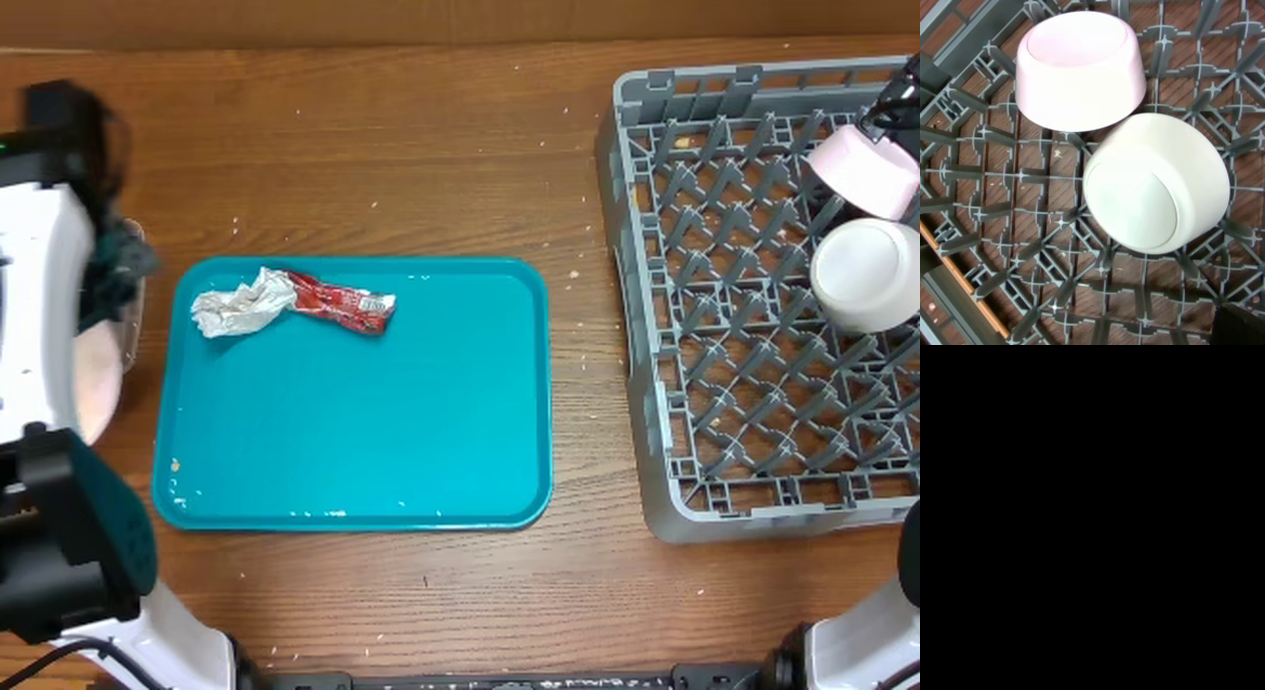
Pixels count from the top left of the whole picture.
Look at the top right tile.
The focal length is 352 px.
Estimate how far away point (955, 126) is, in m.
0.408
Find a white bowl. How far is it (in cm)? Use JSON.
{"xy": [1157, 184], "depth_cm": 24.9}
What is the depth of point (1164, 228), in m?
0.263
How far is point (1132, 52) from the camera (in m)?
0.270
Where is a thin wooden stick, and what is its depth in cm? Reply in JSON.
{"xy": [962, 280], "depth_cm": 39.2}
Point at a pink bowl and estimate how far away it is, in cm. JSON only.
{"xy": [1079, 69], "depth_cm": 26.2}
